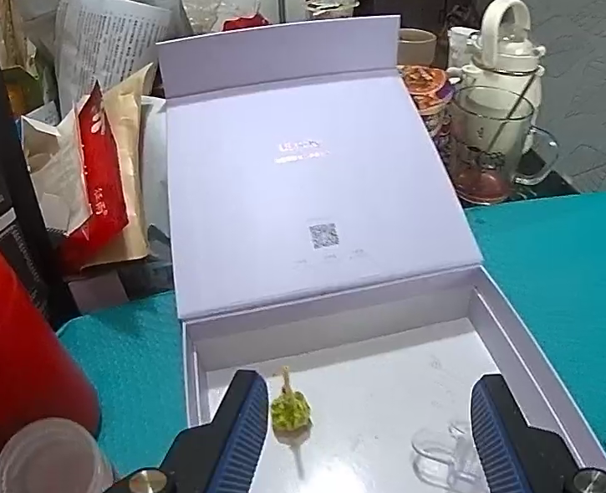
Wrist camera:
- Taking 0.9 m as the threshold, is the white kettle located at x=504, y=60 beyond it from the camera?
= No.
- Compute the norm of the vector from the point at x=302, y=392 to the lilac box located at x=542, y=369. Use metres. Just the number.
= 0.165
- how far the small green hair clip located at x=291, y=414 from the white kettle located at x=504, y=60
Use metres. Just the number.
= 0.437
